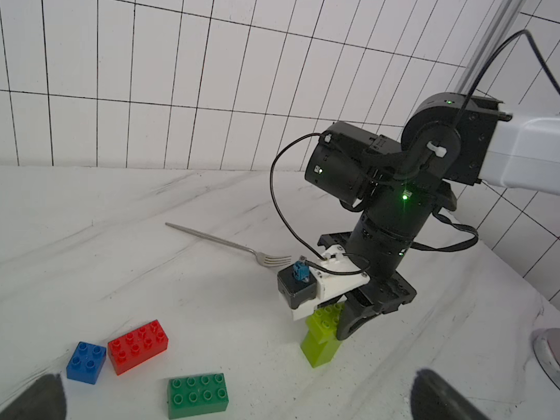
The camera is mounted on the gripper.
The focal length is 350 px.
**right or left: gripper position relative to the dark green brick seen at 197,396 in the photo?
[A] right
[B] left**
[A]

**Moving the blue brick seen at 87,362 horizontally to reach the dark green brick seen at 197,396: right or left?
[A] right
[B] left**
[A]

